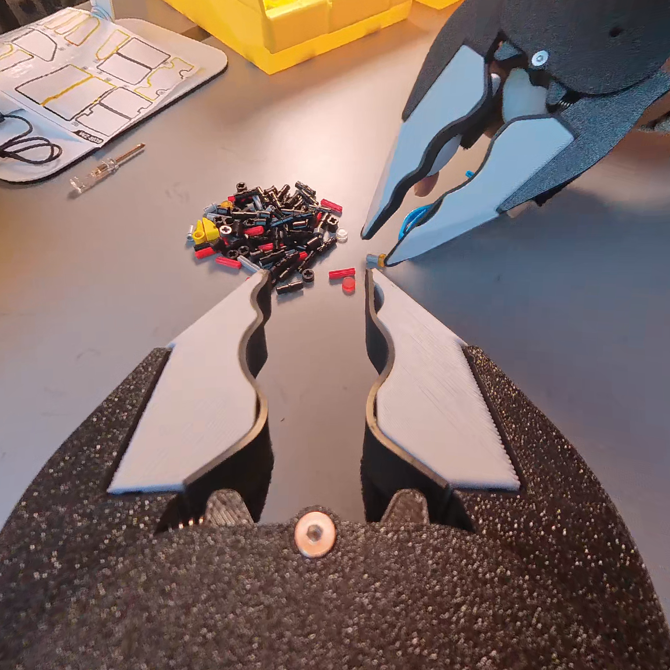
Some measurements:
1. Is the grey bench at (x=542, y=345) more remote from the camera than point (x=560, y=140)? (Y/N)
Y.
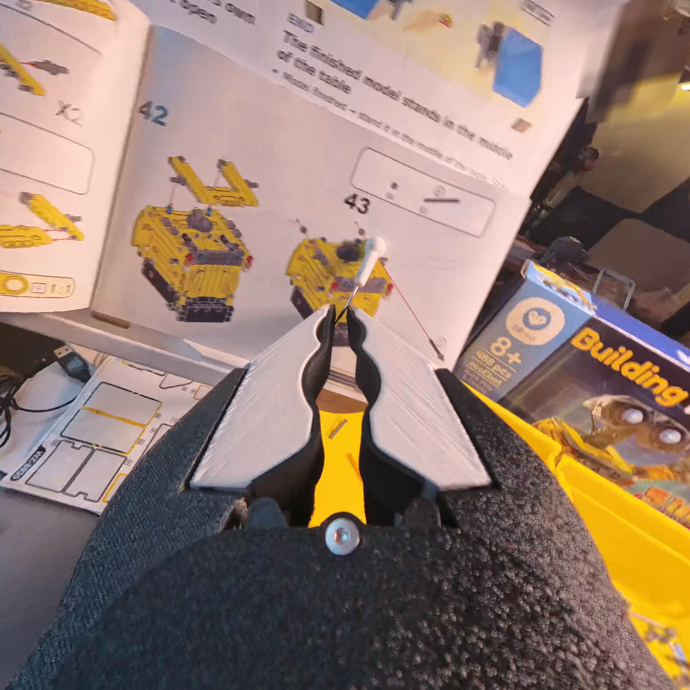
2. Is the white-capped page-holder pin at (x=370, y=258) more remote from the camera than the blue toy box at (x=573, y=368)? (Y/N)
N.
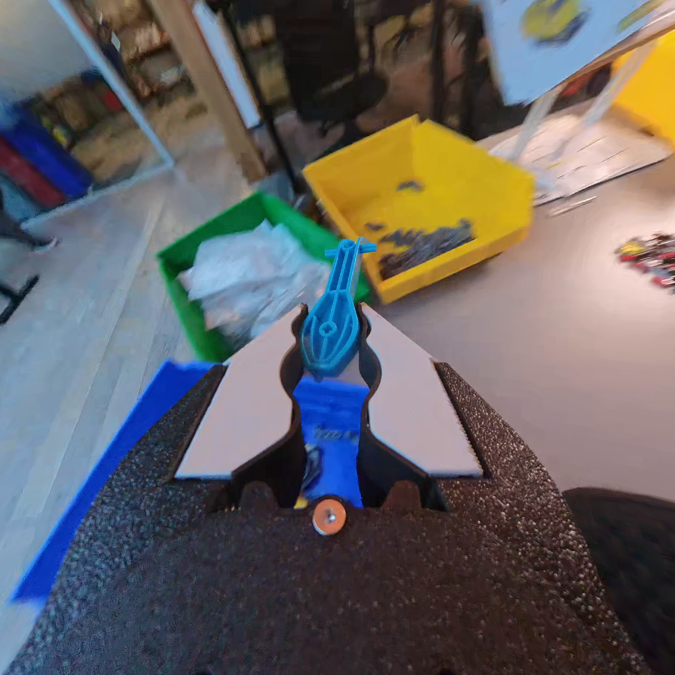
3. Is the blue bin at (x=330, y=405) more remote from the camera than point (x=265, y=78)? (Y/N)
N.
